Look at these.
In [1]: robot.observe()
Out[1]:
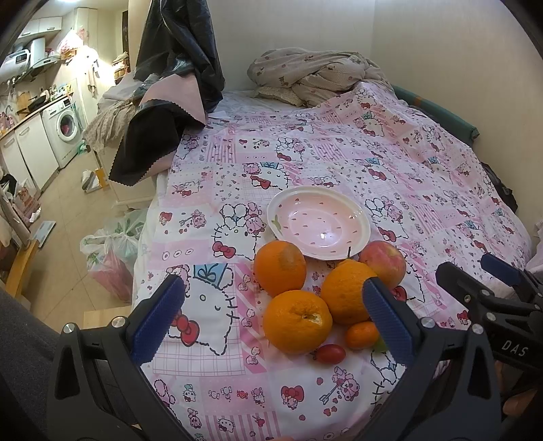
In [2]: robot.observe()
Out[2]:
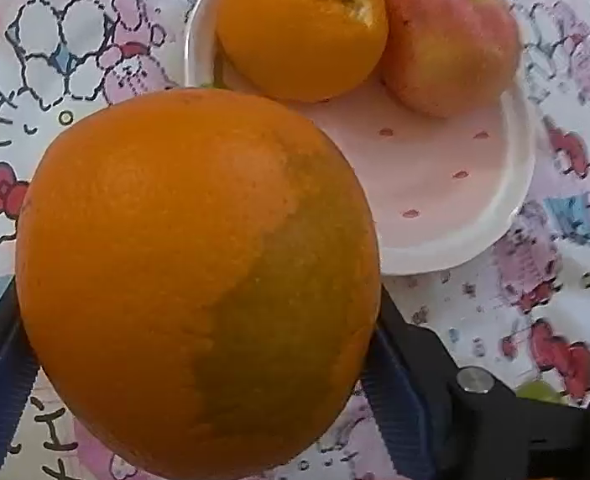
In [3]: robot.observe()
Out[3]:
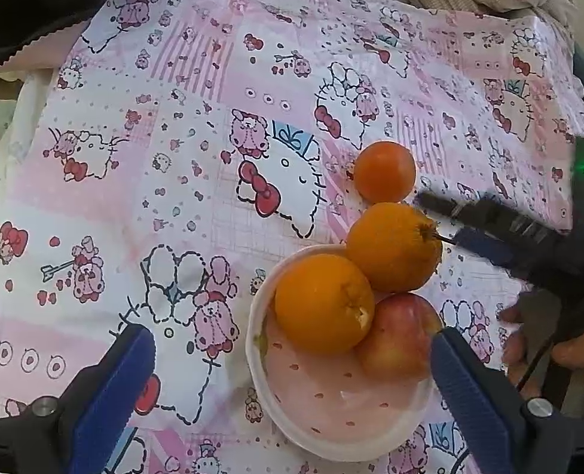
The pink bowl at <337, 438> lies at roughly 0.280 m from the camera.
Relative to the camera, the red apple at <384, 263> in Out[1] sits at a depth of 0.266 m.
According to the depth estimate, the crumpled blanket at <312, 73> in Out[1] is 0.939 m from the camera.
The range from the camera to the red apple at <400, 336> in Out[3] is 0.284 m.
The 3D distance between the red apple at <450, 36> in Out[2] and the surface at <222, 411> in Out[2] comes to 0.203 m.
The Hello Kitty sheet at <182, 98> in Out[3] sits 0.347 m from the camera.
